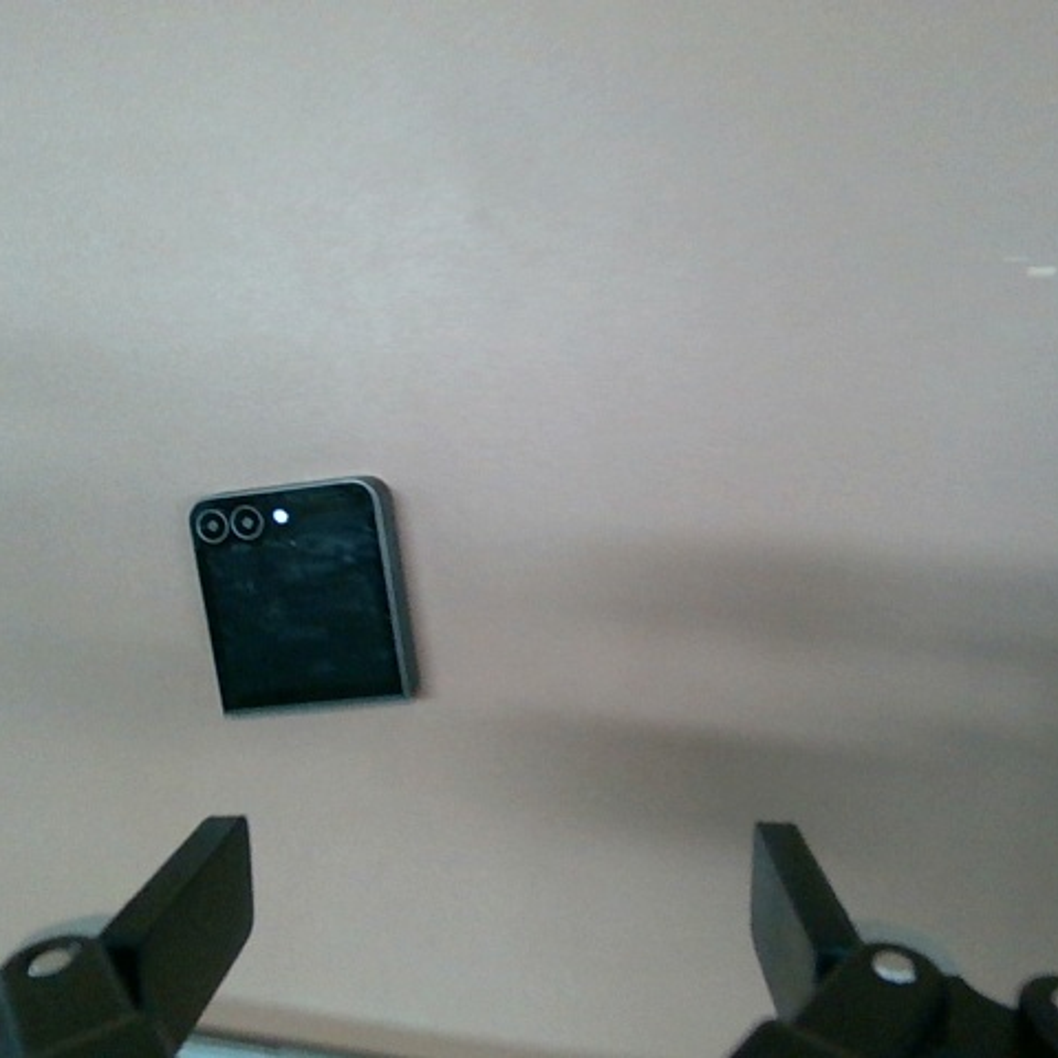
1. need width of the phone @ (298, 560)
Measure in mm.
around 76 mm
